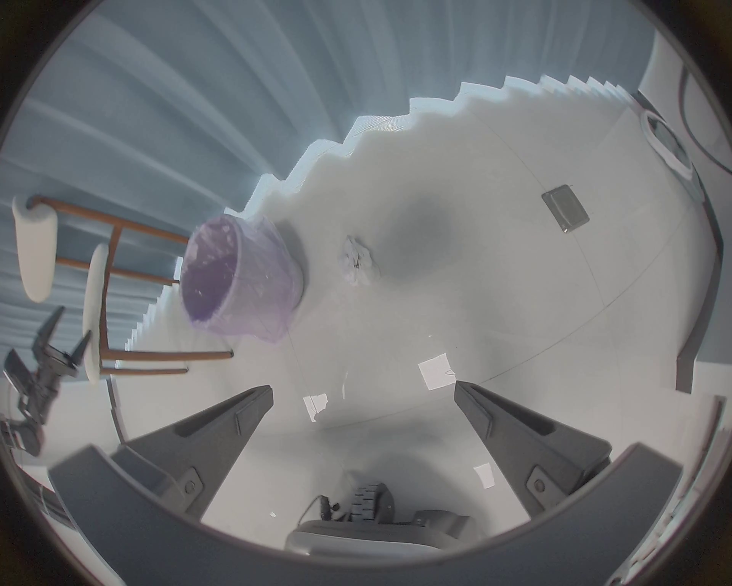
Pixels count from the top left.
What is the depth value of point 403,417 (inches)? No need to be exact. 17 in.
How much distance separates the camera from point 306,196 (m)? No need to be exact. 0.58 m.
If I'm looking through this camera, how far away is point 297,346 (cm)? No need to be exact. 53 cm.
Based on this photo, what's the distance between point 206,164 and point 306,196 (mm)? 339 mm.
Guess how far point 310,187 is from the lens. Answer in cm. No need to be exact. 58 cm.
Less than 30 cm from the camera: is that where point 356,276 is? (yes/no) No.
